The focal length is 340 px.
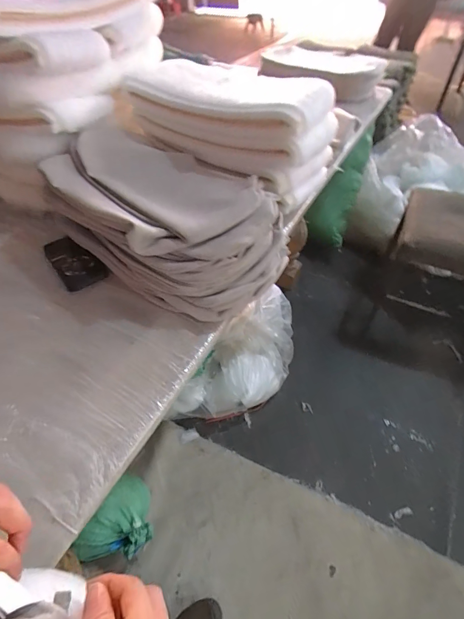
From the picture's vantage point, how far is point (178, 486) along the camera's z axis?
3.601 ft

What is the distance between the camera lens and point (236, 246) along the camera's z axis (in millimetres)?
545

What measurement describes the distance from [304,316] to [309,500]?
778mm

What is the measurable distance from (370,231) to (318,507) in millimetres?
1210

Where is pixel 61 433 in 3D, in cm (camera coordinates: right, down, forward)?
(-23.3, 17.0, 46.5)

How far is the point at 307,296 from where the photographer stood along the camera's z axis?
5.365ft

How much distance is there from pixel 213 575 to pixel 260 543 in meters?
0.156

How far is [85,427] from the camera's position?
0.473 m

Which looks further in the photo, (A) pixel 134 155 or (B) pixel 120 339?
(A) pixel 134 155

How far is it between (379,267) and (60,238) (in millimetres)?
1391

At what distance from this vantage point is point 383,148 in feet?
6.226

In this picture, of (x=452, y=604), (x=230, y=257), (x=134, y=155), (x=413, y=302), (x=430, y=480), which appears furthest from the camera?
(x=413, y=302)

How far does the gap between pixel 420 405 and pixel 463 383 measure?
21.1 cm

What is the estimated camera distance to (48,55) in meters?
0.616

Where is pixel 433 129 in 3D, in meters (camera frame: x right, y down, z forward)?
(1.025, -0.915, 1.727)

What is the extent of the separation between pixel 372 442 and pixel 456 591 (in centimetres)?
42.2

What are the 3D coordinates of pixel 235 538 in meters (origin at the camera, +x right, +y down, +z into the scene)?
(0.011, 0.684, 1.018)

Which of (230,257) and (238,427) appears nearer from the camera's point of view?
(230,257)

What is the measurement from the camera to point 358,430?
4.061ft

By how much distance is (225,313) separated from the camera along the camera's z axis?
0.594 m

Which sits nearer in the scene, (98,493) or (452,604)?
(98,493)

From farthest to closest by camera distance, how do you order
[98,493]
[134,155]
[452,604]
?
[452,604], [134,155], [98,493]

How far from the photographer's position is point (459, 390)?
4.328 feet
